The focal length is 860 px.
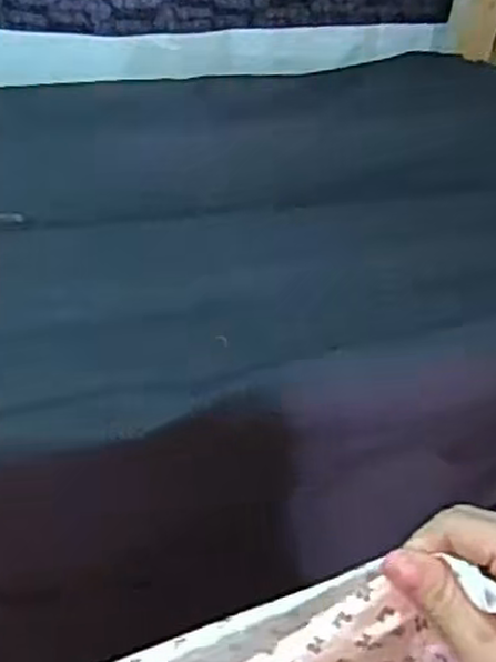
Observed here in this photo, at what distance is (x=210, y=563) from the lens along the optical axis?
0.866m

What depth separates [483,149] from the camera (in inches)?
34.71

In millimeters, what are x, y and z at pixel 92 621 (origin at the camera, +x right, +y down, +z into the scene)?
(-153, 281, 878)

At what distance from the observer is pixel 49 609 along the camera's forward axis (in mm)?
873

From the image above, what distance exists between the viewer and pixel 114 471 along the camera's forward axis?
0.861m

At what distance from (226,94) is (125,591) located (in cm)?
53.8

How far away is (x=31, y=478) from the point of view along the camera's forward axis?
2.801 ft

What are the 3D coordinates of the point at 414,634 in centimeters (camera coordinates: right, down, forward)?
(6.8, 12.4, 37.3)

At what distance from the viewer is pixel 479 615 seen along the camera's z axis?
1.120ft

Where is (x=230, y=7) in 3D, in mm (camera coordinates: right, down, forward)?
(-23, -419, 1076)

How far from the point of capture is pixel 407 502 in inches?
32.56

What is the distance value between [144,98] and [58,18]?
18.9 cm

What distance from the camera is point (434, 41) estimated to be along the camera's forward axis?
1.189 meters

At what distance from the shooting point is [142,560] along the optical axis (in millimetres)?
873

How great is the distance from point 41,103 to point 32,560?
1.567ft
